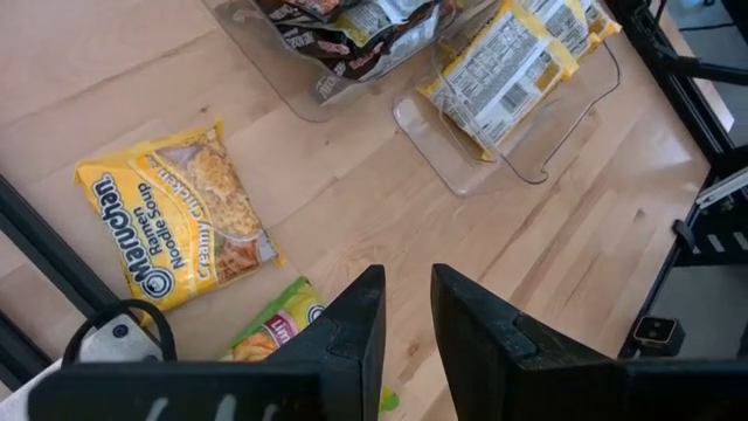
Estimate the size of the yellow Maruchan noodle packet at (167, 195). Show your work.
Physical span ≈ 12.5 cm
Endpoints: (144, 142), (209, 290)
Span in pixels = √((209 − 144)² + (290 − 142)²) = 162 px
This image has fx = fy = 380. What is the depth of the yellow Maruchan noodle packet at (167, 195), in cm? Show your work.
Depth = focal length × physical span ÷ span in pixels = 380 × 12.5 ÷ 162 = 29.3 cm
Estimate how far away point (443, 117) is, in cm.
45.5
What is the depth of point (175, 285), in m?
0.279
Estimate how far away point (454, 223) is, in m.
0.434
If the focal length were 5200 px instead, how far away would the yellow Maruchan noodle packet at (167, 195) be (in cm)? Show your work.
Depth = focal length × physical span ÷ span in pixels = 5200 × 12.5 ÷ 162 = 401.2 cm
